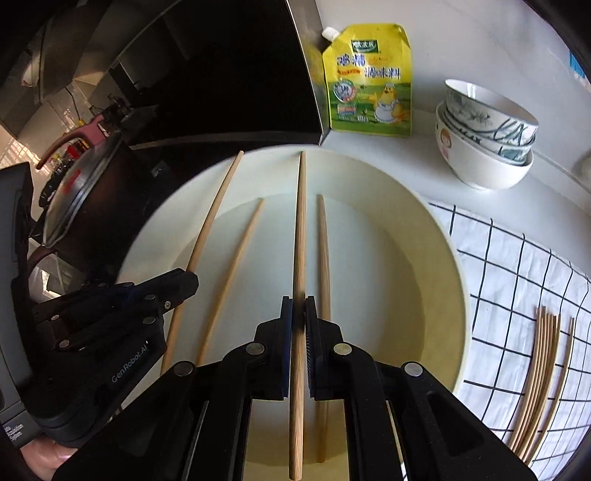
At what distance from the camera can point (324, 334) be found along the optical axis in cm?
9.1

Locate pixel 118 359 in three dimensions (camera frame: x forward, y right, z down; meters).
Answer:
(0.063, -0.072, 0.043)

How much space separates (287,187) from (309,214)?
39 mm

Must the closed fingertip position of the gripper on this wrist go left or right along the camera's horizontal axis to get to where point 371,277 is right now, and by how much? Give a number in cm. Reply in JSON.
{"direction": "right", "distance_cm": 6.0}

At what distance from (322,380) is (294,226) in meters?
0.163

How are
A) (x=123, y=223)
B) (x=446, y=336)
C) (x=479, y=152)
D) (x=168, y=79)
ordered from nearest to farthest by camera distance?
1. (x=446, y=336)
2. (x=479, y=152)
3. (x=123, y=223)
4. (x=168, y=79)

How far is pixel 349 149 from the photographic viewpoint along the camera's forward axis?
29.4 cm

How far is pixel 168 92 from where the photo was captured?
1.055 feet

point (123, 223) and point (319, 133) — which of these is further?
point (319, 133)

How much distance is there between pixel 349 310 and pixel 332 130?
284 mm

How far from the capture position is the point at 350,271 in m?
0.185

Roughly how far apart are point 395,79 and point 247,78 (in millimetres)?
207

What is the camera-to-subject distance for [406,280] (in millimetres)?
169

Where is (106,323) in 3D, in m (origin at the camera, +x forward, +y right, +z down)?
(0.081, -0.096, 0.036)

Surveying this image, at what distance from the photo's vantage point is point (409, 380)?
0.059 meters

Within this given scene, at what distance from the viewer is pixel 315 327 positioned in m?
0.093

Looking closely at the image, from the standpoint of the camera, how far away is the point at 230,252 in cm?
22.3

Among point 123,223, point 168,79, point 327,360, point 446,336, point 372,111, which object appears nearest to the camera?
point 327,360

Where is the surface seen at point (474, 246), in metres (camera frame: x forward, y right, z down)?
(0.178, 0.179, -0.006)

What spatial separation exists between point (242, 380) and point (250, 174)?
0.200m

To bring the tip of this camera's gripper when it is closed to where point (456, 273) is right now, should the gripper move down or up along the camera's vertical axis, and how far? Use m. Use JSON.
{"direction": "up", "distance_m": 0.024}

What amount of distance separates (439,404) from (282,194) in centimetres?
22.6

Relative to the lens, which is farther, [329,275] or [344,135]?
[344,135]

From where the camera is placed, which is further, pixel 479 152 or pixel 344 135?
pixel 344 135

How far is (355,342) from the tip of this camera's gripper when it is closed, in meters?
0.060

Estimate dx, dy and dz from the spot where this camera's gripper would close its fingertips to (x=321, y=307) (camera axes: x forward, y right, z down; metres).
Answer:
(0.047, 0.018, 0.007)

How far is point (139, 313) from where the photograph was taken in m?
0.096
